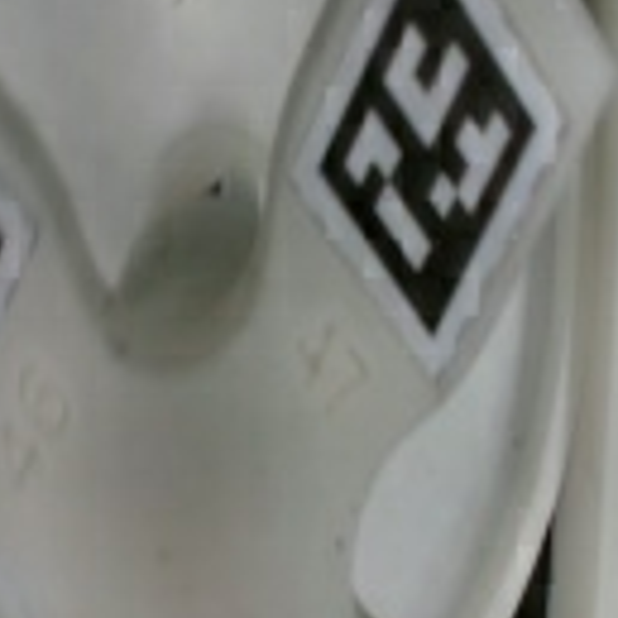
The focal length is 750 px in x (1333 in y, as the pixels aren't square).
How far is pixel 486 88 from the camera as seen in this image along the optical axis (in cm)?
9.2

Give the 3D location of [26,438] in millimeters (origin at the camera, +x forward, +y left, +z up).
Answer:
(90, 33, -9)

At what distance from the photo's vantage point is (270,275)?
3.59 inches

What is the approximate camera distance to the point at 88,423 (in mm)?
91

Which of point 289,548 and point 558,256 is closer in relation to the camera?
point 289,548

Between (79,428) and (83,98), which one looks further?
(83,98)

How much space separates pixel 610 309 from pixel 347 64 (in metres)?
0.130

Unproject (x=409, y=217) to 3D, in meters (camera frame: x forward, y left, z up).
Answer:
(0.093, -0.012, 0.006)

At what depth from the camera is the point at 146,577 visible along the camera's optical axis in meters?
0.095

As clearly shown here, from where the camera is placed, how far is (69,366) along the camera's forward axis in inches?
3.53

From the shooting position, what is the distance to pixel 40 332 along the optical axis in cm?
8.9

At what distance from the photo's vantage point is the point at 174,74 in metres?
0.198

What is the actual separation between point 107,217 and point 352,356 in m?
0.123

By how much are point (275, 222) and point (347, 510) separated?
0.023 m

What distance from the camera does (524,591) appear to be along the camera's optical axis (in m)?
0.234

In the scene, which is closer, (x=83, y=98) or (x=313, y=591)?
(x=313, y=591)

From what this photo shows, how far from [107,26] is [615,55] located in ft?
0.420

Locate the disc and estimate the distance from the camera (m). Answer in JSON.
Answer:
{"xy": [510, 538], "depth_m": 0.216}
